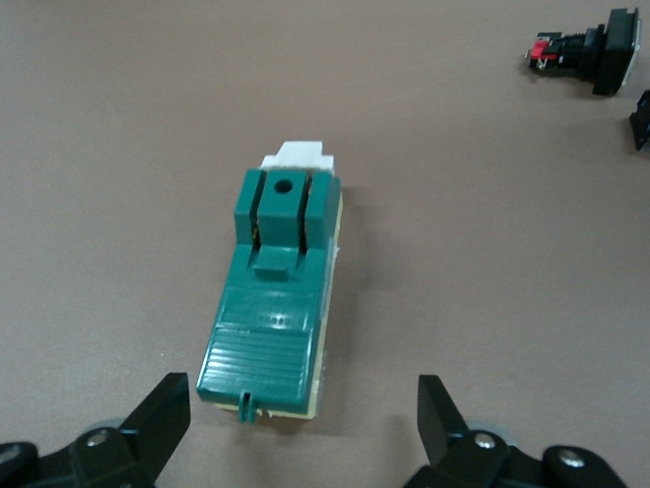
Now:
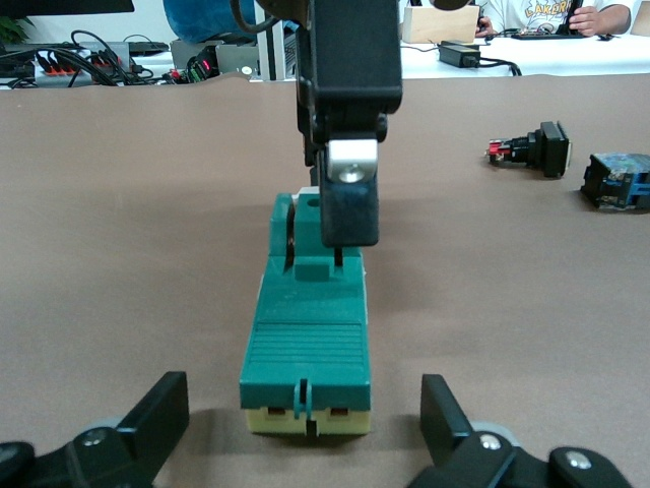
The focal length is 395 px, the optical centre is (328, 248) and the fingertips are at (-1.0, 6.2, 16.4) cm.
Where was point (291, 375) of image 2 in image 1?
[238, 387]
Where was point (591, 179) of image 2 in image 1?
[645, 108]
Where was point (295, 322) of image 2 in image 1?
[248, 329]
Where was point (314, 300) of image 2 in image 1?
[269, 304]
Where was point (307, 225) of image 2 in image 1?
[269, 220]
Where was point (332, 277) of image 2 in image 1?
[291, 275]
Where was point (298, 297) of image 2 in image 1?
[255, 299]
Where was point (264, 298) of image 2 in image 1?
[226, 299]
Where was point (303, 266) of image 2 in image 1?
[261, 268]
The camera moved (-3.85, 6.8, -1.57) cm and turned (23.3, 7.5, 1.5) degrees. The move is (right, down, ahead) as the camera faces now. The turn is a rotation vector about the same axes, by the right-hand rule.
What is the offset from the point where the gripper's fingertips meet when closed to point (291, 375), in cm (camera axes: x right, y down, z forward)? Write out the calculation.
Same point in image 1: (238, 387)
Lens distortion: small
Without the rotation = (238, 387) rotated by (-23.3, -7.5, -1.5) degrees = (153, 631)
Disparity in y = 631 − 375 = 256 px
Pixels from centre = 631 − 248 = 383 px
Depth = (focal length × move down − pixels from centre × move ahead) ÷ disparity = (395 × 6.8 − 383 × (-1.57)) ÷ 256 = (2686 − (-601.31)) ÷ 256 = 3287.31 ÷ 256 = 12.8 cm
Right of the camera = (x − centre x) × depth ÷ focal length = (291 − 328) × 12.8 ÷ 395 = -1.2 cm
Down from the camera = (y − centre y) × depth ÷ focal length = (375 − 248) × 12.8 ÷ 395 = 4.1 cm
Offset = (right, down, depth) − fingertips = (-1.2, 4.1, 12.8) − (-1.0, 6.2, 16.4) = (-0.2, -2.1, -3.6) cm
Between the fingers? no
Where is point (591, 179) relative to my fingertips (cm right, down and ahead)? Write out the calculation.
Same point in image 1: (645, 108)
Lens distortion: small
Without the rotation = (645, 108) rotated by (-23.3, -7.5, -1.5) degrees = (552, 272)
Disparity in y = 272 − 179 = 93 px
Pixels from centre = 272 − 248 = 24 px
Depth = (focal length × move down − pixels from centre × move ahead) ÷ disparity = (395 × 6.8 − 24 × (-1.57)) ÷ 93 = (2686 − (-37.68)) ÷ 93 = 2723.68 ÷ 93 = 29.3 cm
Right of the camera ≈ 19.8 cm
Down from the camera ≈ -5.2 cm
Offset = (right, down, depth) − fingertips = (19.8, -5.2, 29.3) − (-1.0, 6.2, 16.4) = (20.8, -11.4, 12.9) cm
Between the fingers? no
